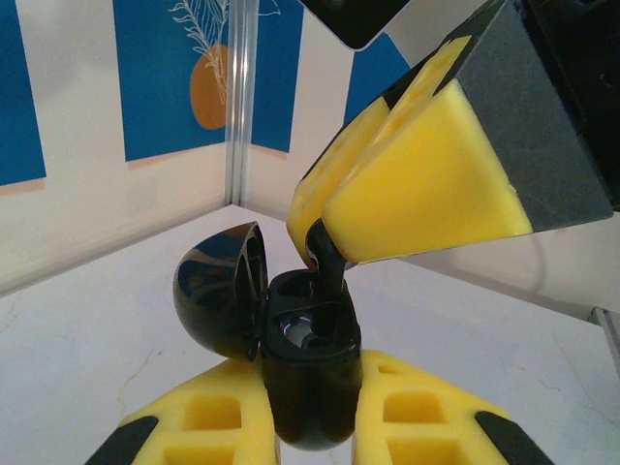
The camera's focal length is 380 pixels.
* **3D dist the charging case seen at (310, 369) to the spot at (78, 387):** 39 centimeters.
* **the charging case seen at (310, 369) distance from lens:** 7 centimeters.
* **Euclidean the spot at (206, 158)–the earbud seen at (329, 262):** 75 centimeters.
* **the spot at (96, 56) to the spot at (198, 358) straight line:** 44 centimeters.
